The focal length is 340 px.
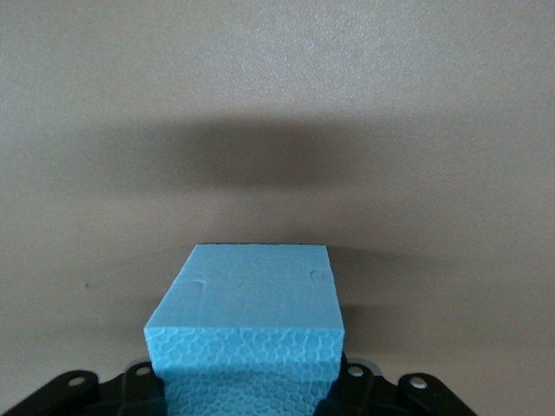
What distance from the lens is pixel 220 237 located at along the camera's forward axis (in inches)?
5.96

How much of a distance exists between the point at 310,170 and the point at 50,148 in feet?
0.364

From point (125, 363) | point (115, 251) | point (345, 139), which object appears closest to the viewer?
point (345, 139)

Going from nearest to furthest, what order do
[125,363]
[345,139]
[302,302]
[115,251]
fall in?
[302,302]
[345,139]
[115,251]
[125,363]

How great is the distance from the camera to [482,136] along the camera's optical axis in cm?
13.2

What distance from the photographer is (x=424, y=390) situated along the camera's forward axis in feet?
0.331

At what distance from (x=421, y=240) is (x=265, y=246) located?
69 mm

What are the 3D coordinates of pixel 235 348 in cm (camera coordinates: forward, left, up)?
(10.4, 1.4, -4.3)

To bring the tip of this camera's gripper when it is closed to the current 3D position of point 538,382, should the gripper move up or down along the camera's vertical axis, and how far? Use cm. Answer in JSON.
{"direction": "down", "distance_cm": 2.4}

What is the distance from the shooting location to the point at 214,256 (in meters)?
0.144

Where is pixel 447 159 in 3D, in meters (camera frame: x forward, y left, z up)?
(0.136, -0.068, 0.021)

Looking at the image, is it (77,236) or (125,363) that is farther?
(125,363)

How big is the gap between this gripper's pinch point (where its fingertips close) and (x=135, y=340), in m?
0.065

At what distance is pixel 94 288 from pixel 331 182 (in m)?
0.125

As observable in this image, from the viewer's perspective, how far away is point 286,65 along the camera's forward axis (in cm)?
12.8

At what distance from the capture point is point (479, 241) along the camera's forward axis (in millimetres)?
146

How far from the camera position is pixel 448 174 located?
0.138m

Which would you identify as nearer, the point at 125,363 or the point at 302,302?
the point at 302,302

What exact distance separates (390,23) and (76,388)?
0.161 meters

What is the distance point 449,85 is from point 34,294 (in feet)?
0.692

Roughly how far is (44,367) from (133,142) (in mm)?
137

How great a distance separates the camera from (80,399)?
0.327 feet

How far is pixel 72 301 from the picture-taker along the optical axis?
0.545ft

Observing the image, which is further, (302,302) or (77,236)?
(77,236)

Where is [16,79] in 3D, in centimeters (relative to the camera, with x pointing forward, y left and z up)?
(13.4, 10.6, 5.3)

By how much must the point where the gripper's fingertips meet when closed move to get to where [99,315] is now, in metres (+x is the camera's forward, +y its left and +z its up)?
(0.004, 0.081, 0.010)

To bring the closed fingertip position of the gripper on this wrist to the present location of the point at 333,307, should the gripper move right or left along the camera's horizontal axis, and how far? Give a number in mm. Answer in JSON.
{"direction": "right", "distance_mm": 28}
